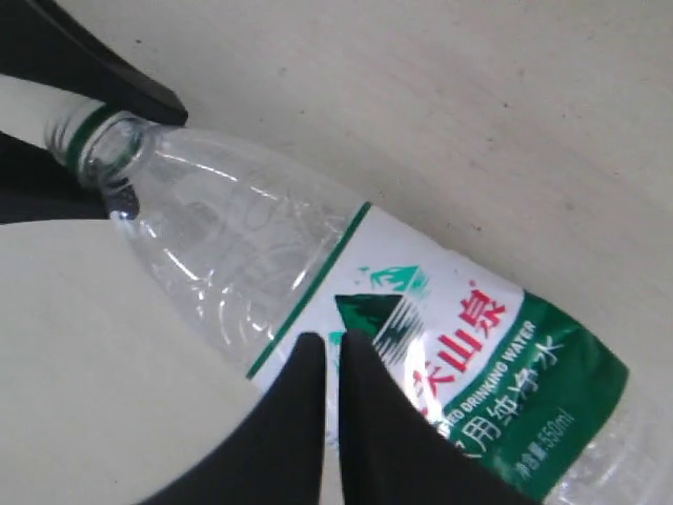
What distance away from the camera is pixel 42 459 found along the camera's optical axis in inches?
9.67

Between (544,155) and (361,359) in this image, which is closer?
(361,359)

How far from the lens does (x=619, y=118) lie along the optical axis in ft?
0.58

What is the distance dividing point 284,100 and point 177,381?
0.13 m

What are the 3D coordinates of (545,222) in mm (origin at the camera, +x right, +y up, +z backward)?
(74, 3, -183)

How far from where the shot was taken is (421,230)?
195 mm

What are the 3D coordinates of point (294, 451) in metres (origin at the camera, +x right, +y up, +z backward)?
(-0.005, -0.030, -0.070)

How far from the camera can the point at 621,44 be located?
17.5cm

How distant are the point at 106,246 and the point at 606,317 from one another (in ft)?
0.66

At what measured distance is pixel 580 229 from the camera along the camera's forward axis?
180 millimetres

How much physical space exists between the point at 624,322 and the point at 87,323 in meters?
0.22

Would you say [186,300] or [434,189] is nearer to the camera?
[434,189]

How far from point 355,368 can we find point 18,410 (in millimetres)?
224

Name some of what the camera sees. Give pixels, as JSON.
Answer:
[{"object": "label", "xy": [462, 346]}]

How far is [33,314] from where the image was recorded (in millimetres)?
243

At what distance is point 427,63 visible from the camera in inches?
7.55

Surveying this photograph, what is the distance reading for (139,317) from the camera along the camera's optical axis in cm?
22.8

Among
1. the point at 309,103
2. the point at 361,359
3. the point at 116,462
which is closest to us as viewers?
the point at 361,359
